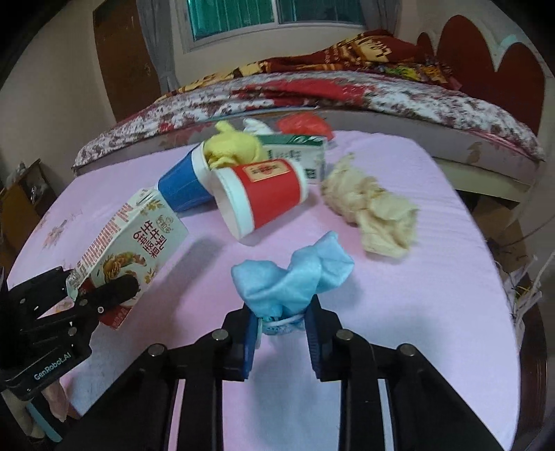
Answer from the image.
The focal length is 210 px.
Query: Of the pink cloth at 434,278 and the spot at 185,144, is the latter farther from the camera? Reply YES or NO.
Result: YES
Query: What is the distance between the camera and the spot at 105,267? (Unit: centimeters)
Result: About 11.0 centimeters.
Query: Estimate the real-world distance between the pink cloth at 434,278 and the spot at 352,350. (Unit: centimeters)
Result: Roughly 13.7 centimeters in a straight line.
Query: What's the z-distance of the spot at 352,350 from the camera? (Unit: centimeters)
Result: Roughly 6.6 centimeters from the viewpoint.
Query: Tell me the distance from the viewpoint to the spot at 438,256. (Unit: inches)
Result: Depth: 6.4 inches.
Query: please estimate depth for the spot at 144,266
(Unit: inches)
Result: The depth is 5.4 inches.
